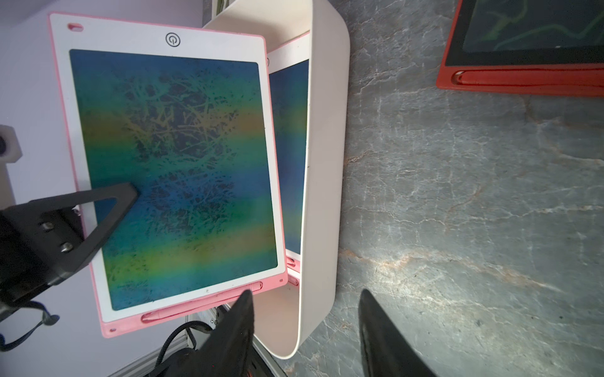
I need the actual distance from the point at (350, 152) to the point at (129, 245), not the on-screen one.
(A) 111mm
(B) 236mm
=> B
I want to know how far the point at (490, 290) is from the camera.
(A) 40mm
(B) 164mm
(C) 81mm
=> B
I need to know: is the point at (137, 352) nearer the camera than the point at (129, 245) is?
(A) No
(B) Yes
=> A
